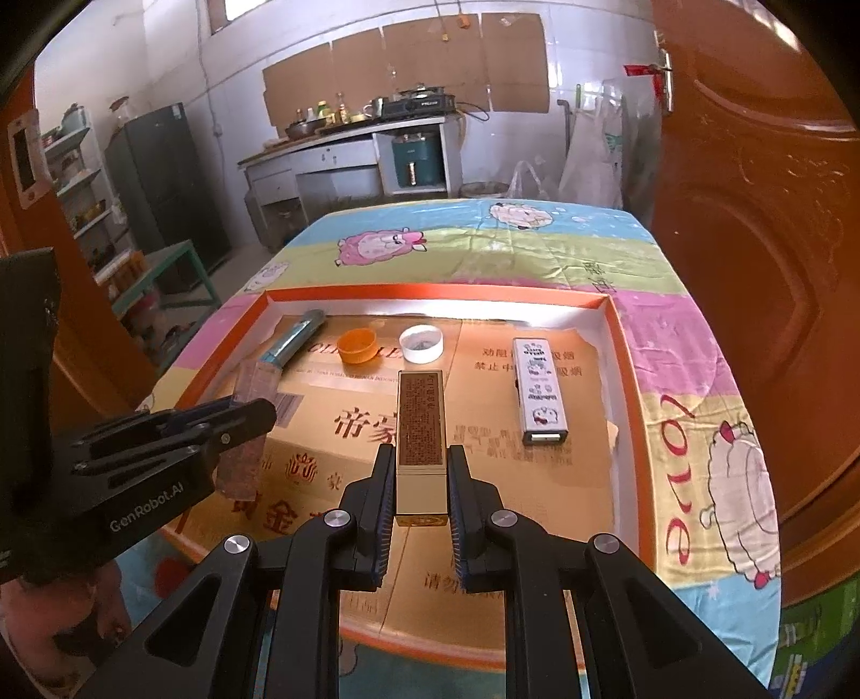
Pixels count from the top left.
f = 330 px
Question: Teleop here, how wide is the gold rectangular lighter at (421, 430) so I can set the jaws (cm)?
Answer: 1.7cm.

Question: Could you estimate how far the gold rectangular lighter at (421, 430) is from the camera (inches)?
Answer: 4.6in.

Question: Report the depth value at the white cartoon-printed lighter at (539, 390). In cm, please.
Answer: 18.3cm.

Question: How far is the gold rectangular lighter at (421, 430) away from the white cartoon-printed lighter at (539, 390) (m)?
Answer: 0.095m.

